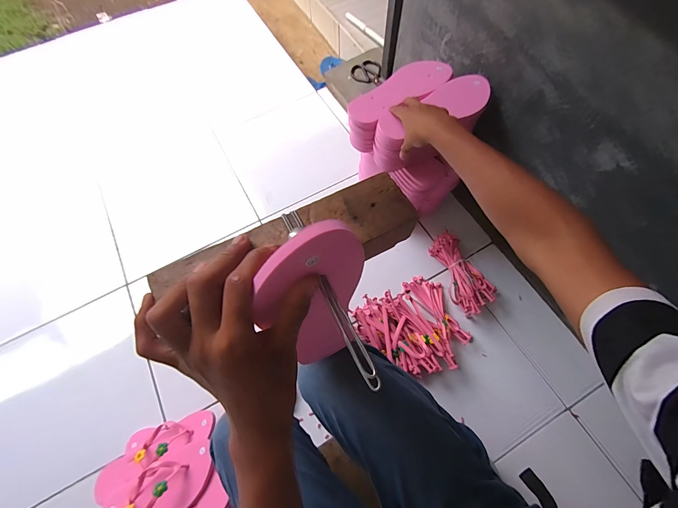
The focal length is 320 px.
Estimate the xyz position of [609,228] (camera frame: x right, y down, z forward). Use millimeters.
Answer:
(482, -45, 564)

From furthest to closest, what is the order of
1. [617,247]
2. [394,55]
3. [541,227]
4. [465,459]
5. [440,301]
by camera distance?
[394,55] → [440,301] → [617,247] → [465,459] → [541,227]

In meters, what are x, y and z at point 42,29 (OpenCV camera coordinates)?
(-1.705, -1.289, 1.806)

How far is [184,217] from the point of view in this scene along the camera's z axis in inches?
37.38

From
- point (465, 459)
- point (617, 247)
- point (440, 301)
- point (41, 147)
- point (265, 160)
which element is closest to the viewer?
point (465, 459)

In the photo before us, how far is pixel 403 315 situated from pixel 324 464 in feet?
1.19

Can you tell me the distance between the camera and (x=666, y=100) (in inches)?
16.76

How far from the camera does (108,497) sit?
1.938 ft

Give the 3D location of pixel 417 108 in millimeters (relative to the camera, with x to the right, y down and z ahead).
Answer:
(131, -246, 532)

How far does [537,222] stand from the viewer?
0.34 metres

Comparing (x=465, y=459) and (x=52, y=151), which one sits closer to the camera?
(x=465, y=459)

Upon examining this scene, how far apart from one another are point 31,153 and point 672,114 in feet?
5.55

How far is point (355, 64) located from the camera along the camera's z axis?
3.561 ft

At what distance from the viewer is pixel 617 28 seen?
1.449ft

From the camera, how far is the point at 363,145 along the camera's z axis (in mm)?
695

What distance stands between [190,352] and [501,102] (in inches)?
28.62

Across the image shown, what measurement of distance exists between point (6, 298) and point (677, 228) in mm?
1498

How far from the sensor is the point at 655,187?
1.566 feet

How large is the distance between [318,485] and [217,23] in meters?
1.70

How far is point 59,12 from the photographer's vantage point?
1.87 metres

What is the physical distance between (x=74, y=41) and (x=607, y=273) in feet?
7.49

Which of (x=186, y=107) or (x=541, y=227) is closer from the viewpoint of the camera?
(x=541, y=227)

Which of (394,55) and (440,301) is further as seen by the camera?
(394,55)
